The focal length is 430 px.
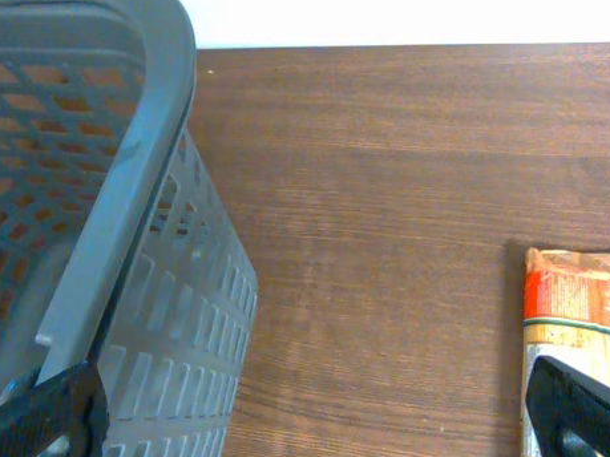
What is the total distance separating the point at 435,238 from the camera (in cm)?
40.6

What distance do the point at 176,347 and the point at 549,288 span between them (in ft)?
0.939

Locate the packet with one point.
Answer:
(585, 338)

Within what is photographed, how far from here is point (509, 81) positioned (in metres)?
0.461

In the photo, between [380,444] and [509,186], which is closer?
[380,444]

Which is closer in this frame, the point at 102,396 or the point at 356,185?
the point at 102,396

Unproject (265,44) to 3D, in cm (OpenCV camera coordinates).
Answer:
(-5.1, -23.6, 55.5)

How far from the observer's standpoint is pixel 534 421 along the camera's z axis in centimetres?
9.0

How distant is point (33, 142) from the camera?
12.78 inches

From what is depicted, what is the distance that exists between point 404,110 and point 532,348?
27.5 centimetres

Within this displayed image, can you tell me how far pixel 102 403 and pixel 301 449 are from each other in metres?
0.296

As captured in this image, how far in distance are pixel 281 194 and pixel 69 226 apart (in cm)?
21.8

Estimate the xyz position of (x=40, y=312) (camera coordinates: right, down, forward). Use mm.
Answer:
(-257, 82, 425)

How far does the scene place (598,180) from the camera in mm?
397

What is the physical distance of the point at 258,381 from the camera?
383 mm

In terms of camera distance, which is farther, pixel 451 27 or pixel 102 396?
pixel 451 27

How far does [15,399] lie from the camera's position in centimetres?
7.7

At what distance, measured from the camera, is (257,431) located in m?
0.366

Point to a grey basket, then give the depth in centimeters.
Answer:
(39, 190), 39.7 centimeters
